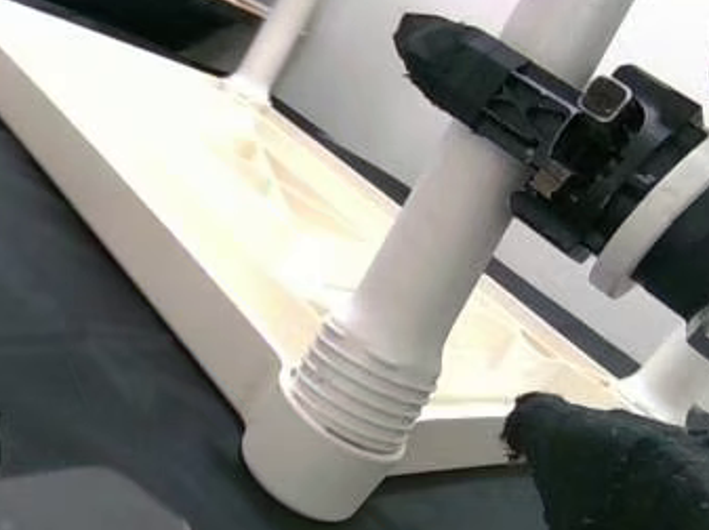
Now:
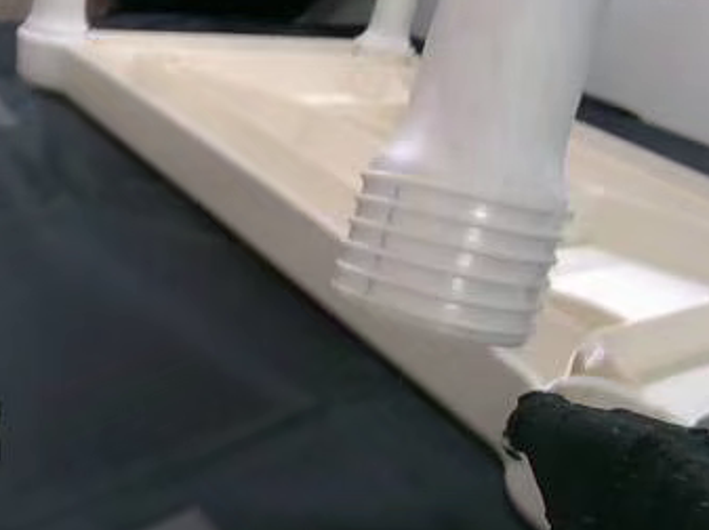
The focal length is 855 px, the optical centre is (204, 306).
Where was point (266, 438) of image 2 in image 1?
[22, 343]
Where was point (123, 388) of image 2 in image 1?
out of view
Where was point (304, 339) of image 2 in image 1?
[86, 283]
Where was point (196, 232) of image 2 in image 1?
[18, 176]
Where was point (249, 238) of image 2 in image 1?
[65, 194]
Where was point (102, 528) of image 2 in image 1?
out of view
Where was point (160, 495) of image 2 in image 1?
out of view
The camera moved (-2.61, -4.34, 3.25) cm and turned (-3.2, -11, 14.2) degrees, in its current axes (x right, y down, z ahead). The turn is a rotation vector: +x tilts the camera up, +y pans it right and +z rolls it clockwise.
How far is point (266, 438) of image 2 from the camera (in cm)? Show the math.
Same point in image 1: (22, 343)
Lens distortion: small
Without the rotation = (22, 343) rotated by (3.2, 11, -14.2) degrees = (196, 318)
Parallax in y = 318 − 438 = -120 px
Pixels from centre = 318 − 306 = 12 px
Depth = (focal length × move down − pixels from centre × move ahead) / parallax = (855 × (-4.34) − 12 × 3.25) / (-120) = (-3710.7 − 39) / (-120) = -3749.7 / (-120) = 31.2 cm
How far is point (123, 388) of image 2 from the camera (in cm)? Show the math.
Same point in image 1: out of view, so can't triangulate
Estimated depth ≈ 32.5 cm
